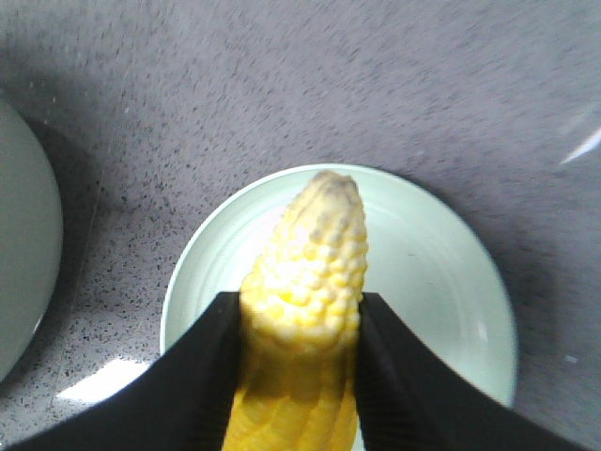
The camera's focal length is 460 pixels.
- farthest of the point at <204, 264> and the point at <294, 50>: The point at <294, 50>.
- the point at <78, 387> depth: 298 millimetres.
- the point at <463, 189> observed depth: 296 millimetres.
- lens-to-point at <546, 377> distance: 275 millimetres.
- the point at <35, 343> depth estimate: 307 millimetres.
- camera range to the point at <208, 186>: 316 millimetres.
